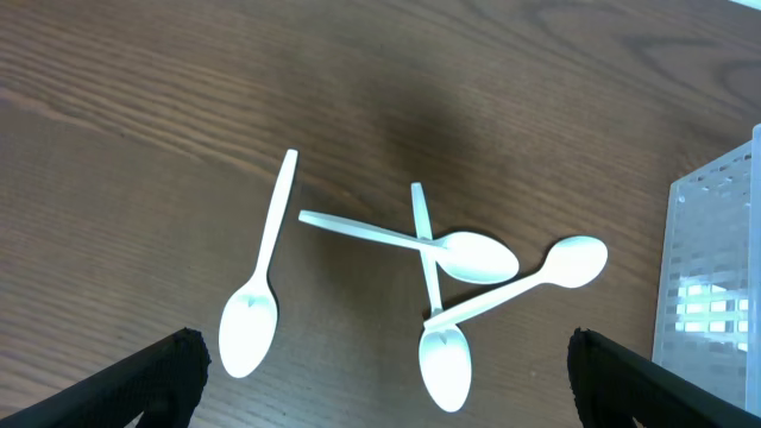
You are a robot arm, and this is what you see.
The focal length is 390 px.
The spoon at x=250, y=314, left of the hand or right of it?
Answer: left
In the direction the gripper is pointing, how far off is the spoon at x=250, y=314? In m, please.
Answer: 0.137 m
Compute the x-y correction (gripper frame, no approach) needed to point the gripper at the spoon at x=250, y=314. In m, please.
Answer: left 0.091 m; down 0.106 m
